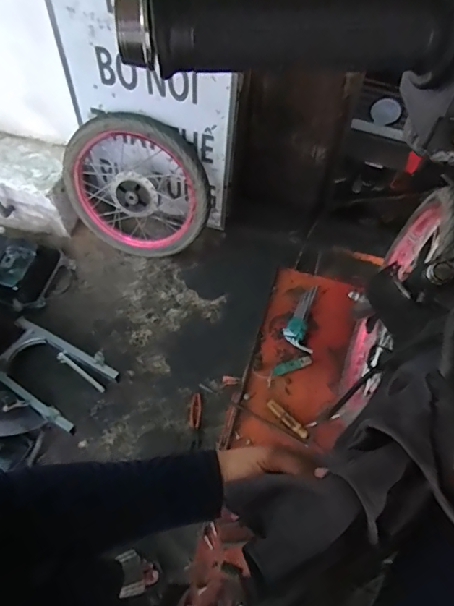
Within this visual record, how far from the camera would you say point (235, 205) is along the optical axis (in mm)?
1944

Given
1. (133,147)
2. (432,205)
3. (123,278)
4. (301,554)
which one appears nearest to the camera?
(301,554)

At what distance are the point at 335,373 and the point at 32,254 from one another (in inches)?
45.36

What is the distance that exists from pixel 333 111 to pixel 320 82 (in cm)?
12.3

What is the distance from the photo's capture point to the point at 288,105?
1.555m

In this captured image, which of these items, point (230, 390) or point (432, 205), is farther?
point (230, 390)

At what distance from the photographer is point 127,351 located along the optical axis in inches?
63.93

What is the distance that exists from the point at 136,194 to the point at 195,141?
274 mm

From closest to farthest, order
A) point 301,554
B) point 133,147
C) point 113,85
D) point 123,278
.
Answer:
point 301,554, point 113,85, point 133,147, point 123,278

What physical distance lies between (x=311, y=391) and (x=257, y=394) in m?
0.138

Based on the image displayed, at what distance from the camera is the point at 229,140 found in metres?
1.495

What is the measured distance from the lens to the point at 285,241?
187.5 cm

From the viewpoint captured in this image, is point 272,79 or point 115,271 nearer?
point 272,79

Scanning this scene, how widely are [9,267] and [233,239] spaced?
33.37 inches

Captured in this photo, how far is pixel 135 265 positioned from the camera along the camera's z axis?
177.8 cm

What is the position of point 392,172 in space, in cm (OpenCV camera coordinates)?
(76.5, -60.2, 208.2)

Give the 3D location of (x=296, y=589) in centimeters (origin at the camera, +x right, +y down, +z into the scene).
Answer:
(5.8, 23.7, 37.5)

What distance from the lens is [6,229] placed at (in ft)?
6.036

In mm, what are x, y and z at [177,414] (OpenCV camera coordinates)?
(-166, 372, 1513)

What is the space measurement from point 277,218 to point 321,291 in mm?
849

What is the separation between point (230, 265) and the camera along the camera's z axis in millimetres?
1835

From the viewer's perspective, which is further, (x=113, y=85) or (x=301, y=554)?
(x=113, y=85)

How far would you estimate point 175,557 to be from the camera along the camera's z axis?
0.950m
